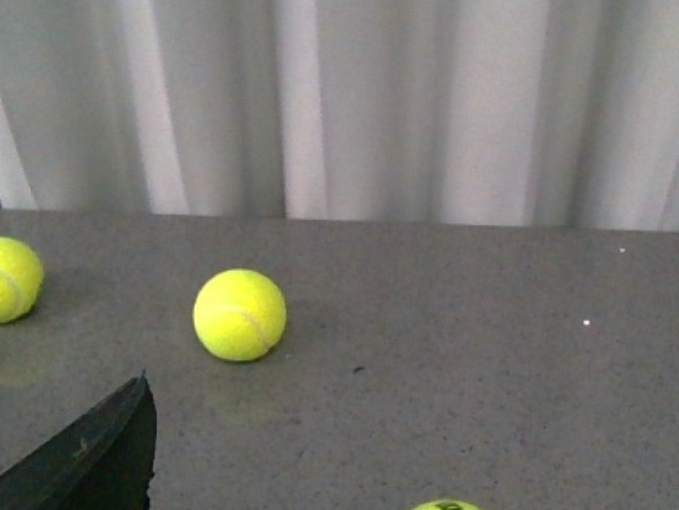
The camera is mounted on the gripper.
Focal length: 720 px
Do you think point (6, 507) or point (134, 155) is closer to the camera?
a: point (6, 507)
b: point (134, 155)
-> a
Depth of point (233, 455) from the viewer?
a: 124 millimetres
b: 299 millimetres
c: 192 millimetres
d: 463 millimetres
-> d
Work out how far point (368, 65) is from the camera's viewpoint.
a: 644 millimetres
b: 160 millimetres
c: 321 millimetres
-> a
